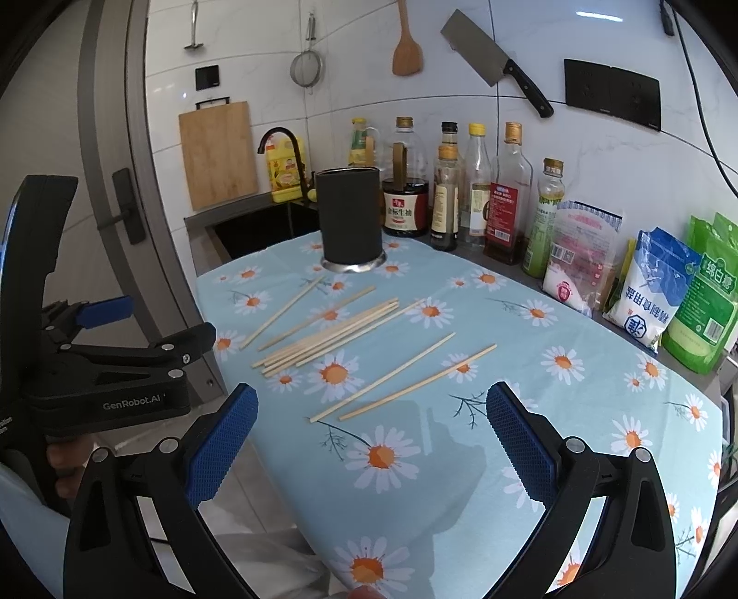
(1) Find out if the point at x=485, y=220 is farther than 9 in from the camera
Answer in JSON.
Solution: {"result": true}
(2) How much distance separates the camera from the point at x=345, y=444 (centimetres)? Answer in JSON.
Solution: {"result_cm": 22.1}
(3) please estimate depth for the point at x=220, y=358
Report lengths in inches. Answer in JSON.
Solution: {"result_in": 12.4}
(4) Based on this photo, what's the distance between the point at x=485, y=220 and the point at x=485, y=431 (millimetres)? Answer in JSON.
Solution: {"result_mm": 393}
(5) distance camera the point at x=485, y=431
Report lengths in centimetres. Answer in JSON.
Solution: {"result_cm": 21.9}
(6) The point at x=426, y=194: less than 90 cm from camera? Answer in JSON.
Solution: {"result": true}
